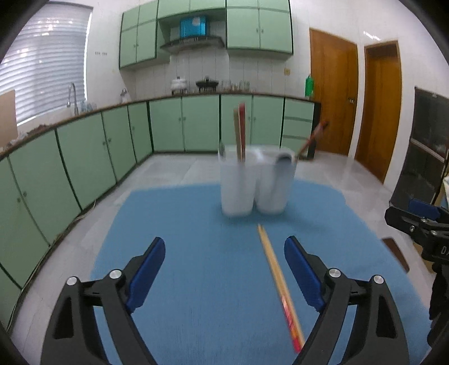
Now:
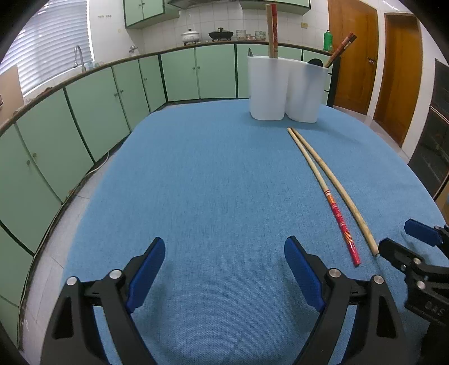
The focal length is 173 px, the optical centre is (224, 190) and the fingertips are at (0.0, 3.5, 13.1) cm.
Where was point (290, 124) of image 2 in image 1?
[258, 219]
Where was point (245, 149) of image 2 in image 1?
[214, 253]
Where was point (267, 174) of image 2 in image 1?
[232, 282]
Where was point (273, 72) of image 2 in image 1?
[242, 177]
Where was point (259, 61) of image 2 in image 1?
[229, 168]
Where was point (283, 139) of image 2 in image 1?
[250, 241]
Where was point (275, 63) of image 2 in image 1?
[244, 169]
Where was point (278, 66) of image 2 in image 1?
[246, 171]
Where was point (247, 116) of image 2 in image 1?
[218, 211]
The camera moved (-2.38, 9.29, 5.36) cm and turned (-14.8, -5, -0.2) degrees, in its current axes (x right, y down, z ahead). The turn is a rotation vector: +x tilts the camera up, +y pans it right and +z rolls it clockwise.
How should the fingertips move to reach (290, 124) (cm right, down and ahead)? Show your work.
Same point in image 1: (258, 219)
Lens distortion: too large to triangulate
Estimated depth ≈ 29.1 cm
Right of the camera ≈ 12.4 cm
Down from the camera ≈ -12.5 cm
Offset = (right, down, depth) − fingertips = (12.4, -12.5, 29.1) − (0.0, 3.5, 13.1) = (12.4, -16.0, 16.0) cm
Would the fingertips close on that exact spot? no
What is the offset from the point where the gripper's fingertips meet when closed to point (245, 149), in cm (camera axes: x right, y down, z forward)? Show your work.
Same point in image 1: (214, 253)
Lens distortion: too large to triangulate
Estimated depth ≈ 23.6 cm
Right of the camera ≈ 3.0 cm
Down from the camera ≈ -5.8 cm
Offset = (right, down, depth) − fingertips = (3.0, -5.8, 23.6) − (0.0, 3.5, 13.1) = (3.0, -9.3, 10.5) cm
Would the fingertips close on that exact spot? no
